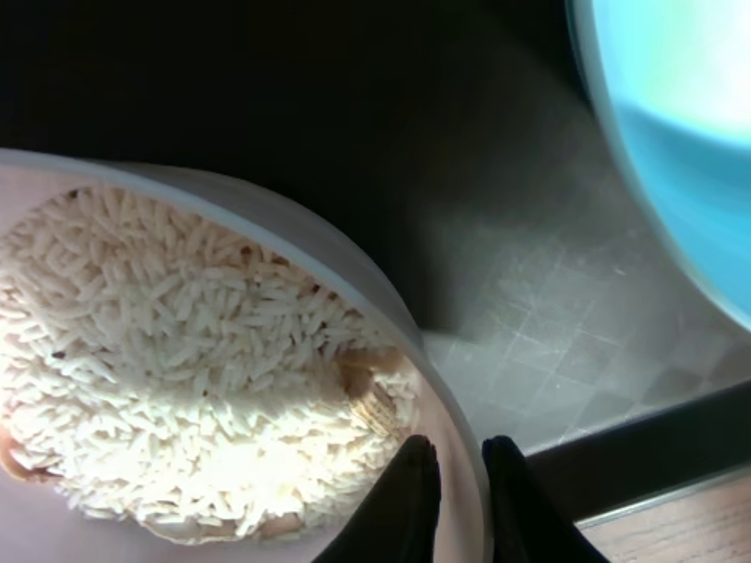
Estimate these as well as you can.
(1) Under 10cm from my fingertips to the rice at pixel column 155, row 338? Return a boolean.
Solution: true
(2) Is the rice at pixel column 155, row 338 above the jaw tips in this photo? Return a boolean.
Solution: true
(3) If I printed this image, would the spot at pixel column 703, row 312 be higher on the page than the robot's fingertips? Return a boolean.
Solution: true
